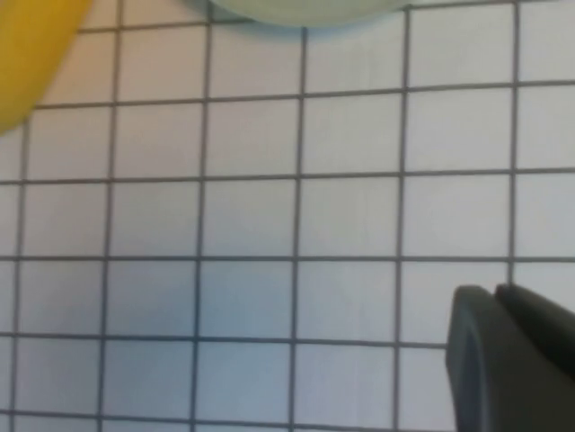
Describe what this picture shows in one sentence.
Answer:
A close view of a white surface with a dark grid, with part of a yellow object at the top left, the edge of a pale rounded object at the top, and a dark gripper-like shape at the lower right.
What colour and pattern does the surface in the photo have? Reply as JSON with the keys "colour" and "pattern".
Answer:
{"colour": "white", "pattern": "grid of dark lines"}
Give me the depth of the surface at (x=408, y=350). (in meters) Just the number.
Answer:
0.26
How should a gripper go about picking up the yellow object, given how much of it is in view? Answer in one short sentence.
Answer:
Move the camera to see all of it first, then grip it gently.
Find the depth of the point located at (x=31, y=54). (in meters) Just the number.
Answer:
0.26
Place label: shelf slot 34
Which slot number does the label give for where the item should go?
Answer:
Slot 34
